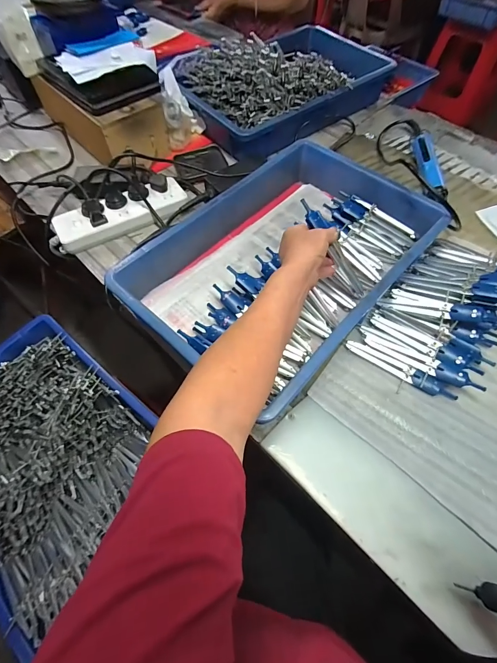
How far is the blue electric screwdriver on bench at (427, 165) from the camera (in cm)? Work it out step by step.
Endpoints: (424, 131), (444, 198)
True size: about 13.5 cm
Size in the image = sqrt((444 - 424)^2 + (198 - 131)^2) = 70 px
Focal length: about 320 px
Depth = focal length * true size / size in the image = 320 * 13.5 / 70 = 61.7 cm
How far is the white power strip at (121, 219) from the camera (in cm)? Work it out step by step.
Endpoints: (57, 238), (183, 190)
True size: about 23.8 cm
Size in the image = sqrt((183 - 57)^2 + (238 - 190)^2) = 135 px
Depth = focal length * true size / size in the image = 320 * 23.8 / 135 = 56.4 cm
